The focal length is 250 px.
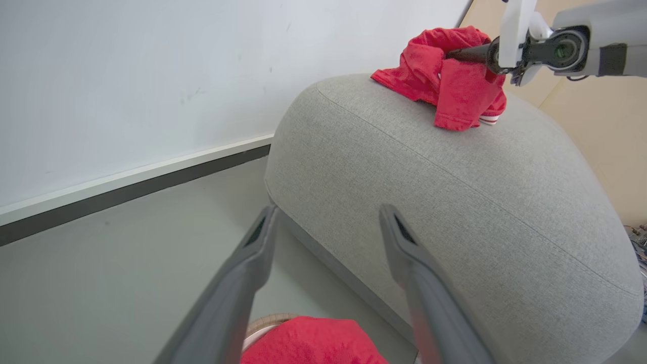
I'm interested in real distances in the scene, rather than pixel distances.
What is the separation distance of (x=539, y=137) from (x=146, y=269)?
722 mm

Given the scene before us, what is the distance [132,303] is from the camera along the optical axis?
0.37m

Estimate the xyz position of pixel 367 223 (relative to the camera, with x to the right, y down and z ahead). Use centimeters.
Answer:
(6.1, 4.3, 35.2)

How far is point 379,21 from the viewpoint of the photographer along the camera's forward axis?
0.78 metres

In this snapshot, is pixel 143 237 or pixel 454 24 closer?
pixel 143 237

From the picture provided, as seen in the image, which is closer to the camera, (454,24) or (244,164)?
(244,164)

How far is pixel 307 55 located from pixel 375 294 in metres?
0.59

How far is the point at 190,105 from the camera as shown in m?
0.48

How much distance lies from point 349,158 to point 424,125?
0.376 feet

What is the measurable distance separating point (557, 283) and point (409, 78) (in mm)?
319

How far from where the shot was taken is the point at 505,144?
0.35 metres

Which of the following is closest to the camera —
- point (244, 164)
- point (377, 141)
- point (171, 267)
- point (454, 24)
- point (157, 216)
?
point (377, 141)

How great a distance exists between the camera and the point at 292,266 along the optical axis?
0.51 metres

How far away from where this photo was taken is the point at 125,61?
356mm

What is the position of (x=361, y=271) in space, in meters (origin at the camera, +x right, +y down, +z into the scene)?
(0.058, 0.125, 0.395)

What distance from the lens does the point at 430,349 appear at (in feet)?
0.20

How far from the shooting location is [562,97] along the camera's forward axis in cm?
116.9

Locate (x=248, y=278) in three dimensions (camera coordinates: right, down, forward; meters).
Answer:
(-0.023, 0.026, 0.074)

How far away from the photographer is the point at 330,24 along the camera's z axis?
0.63 meters

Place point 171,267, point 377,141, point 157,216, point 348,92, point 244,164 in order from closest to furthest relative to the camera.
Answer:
point 377,141, point 348,92, point 171,267, point 157,216, point 244,164

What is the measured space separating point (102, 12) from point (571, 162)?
0.73m

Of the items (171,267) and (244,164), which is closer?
(171,267)

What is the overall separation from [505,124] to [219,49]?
1.744 feet
